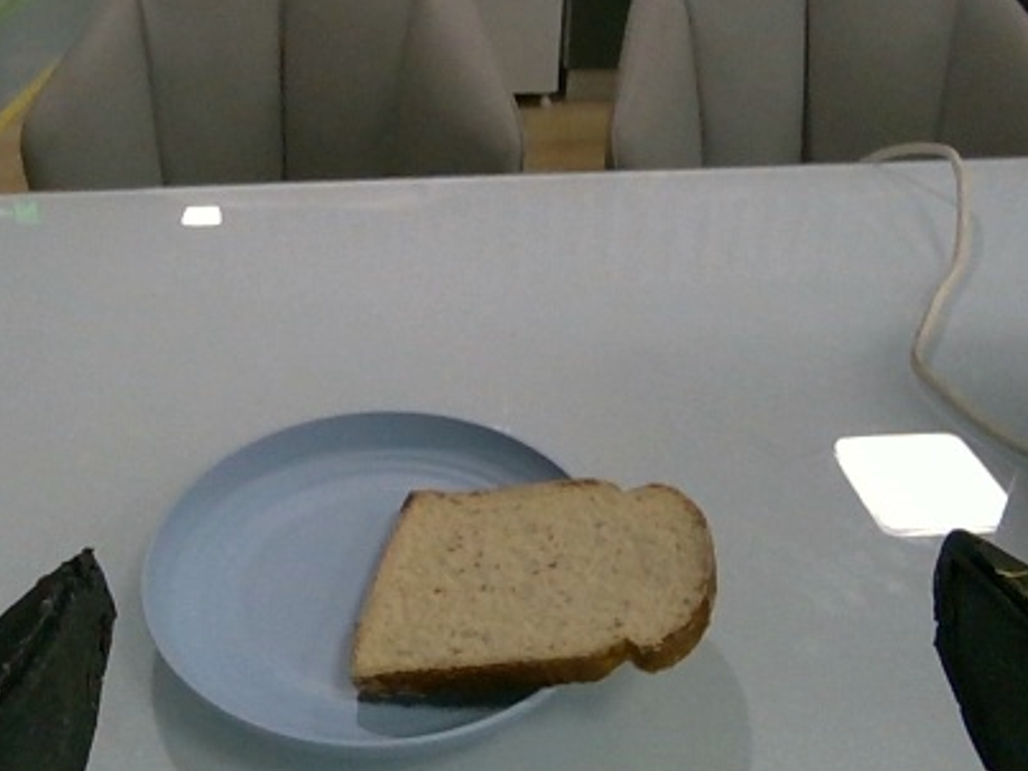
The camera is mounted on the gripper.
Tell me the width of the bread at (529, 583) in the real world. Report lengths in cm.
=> 13.8 cm
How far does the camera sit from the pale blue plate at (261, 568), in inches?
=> 17.8 in
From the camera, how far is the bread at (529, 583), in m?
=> 0.399 m
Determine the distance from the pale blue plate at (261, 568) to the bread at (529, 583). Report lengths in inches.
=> 4.9 in
